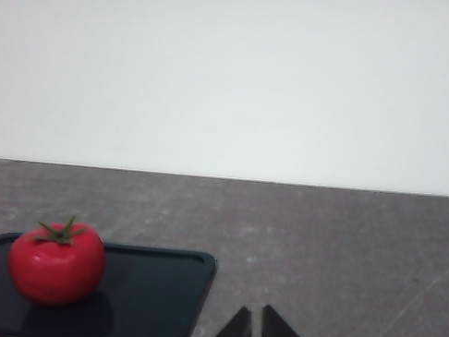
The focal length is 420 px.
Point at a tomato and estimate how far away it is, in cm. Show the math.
Pixel: (56, 260)
Edges: (50, 224), (64, 304)
Apparent size = sqrt((64 - 50)^2 + (304 - 224)^2) = 81 px
True size: about 7.4 cm
Distance from the camera = focal length * true size / apparent size = 420 * 7.4 / 81 = 38.4 cm
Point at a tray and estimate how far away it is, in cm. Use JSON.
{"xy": [142, 309], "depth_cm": 39.1}
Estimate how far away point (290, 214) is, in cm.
62.0
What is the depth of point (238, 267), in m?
0.478
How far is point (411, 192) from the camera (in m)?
0.726
